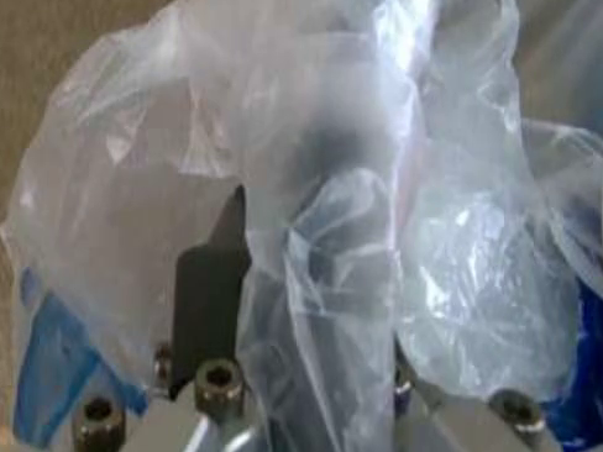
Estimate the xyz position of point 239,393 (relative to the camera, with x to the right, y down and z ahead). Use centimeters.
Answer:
(-1.1, 2.1, 9.9)

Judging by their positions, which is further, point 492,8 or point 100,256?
point 492,8

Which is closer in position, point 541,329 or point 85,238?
point 85,238

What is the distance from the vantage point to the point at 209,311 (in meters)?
0.111

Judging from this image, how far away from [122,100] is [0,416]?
13.68 inches

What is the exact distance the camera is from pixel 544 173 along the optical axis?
21.1 cm

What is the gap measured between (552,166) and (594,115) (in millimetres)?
24

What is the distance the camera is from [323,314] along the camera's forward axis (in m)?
0.103

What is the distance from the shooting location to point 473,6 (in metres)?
0.203

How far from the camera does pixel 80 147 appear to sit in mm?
144

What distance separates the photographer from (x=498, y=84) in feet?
0.690

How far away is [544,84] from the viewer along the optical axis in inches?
8.80

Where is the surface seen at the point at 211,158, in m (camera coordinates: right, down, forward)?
(-0.020, -0.011, 0.135)

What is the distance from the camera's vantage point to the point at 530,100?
0.225 meters

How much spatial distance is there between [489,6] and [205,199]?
0.388 feet

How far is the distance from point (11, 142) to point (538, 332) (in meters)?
0.455

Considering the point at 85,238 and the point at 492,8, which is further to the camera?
the point at 492,8

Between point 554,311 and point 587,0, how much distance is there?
81 millimetres

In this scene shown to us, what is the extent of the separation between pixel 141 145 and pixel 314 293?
5.8 cm

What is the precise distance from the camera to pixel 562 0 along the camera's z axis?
213 mm

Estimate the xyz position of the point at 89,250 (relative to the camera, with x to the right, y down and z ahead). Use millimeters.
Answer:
(-52, 4, 140)
